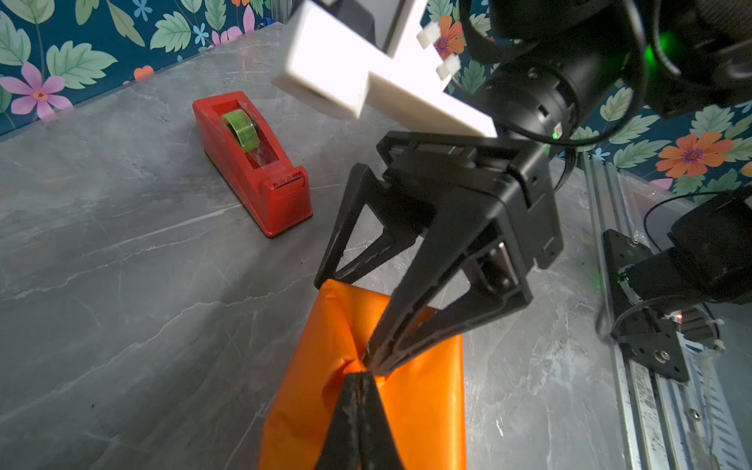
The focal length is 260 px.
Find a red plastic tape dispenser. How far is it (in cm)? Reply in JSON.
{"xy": [252, 170], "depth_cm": 26.8}
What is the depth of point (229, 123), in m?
0.272
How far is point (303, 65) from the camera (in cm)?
8.2
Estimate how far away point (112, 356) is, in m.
0.208
